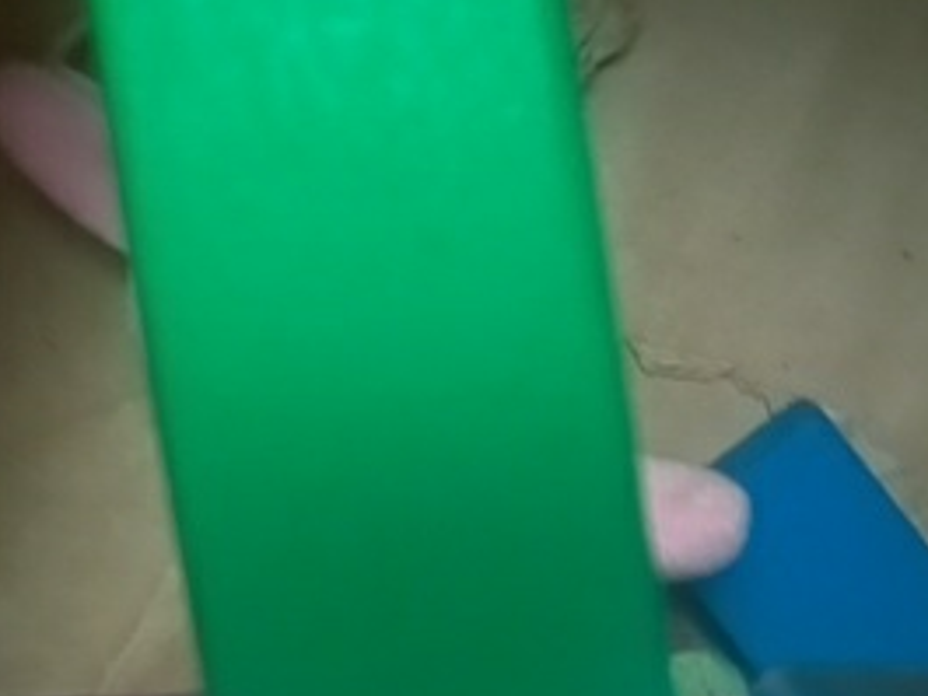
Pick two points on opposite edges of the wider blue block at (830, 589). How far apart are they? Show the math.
Physical size ≈ 3.2 cm
Endpoints: (739, 661), (913, 525)
Size in the image = √((913 - 739)² + (661 - 525)²) = 221 px
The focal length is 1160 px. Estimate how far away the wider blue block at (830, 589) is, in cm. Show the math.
Depth = focal length × physical size / size in the image = 1160 × 3.2 / 221 = 16.8 cm
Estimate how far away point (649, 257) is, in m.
0.179
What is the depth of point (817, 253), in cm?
17.9
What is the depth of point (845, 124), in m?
0.178
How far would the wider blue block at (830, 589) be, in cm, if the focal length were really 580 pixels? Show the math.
Depth = focal length × physical size / size in the image = 580 × 3.2 / 221 = 8.4 cm
